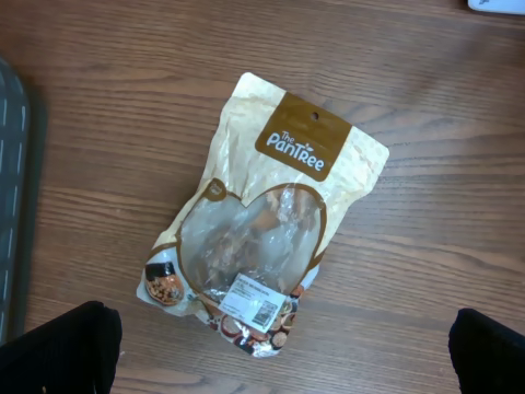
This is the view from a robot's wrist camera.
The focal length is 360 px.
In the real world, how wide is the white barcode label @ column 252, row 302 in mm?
47

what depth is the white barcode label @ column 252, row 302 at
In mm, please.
308

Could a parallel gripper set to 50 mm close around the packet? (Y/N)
N.

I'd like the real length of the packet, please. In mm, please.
219

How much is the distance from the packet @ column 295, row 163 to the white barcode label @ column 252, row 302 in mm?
126

